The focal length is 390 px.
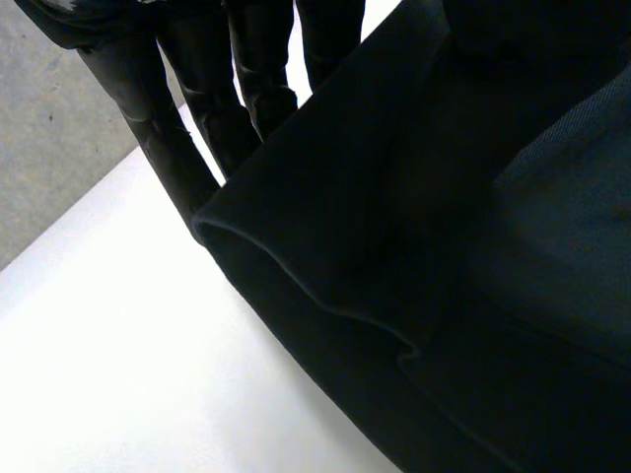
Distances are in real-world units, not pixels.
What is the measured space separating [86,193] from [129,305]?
347 mm

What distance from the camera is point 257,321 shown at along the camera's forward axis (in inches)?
8.79

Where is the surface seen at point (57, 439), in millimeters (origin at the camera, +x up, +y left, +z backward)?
(-125, 162, -240)

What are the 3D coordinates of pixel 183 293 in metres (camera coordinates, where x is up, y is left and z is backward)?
(-0.038, 0.095, -0.277)

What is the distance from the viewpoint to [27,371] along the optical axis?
0.31 m

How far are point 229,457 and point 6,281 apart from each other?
486mm

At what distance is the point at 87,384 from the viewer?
10.35 inches

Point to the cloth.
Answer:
(444, 246)

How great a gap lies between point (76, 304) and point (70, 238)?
159mm

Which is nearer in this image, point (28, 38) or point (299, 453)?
point (299, 453)

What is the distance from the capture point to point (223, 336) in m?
0.23

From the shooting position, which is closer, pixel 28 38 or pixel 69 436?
pixel 69 436

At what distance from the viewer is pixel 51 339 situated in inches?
12.94

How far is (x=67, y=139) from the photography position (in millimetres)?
534

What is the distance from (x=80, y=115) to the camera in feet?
1.75

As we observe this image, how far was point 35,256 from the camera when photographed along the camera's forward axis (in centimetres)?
50.3

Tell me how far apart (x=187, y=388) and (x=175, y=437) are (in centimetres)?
2.5

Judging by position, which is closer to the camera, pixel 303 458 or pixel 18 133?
pixel 303 458
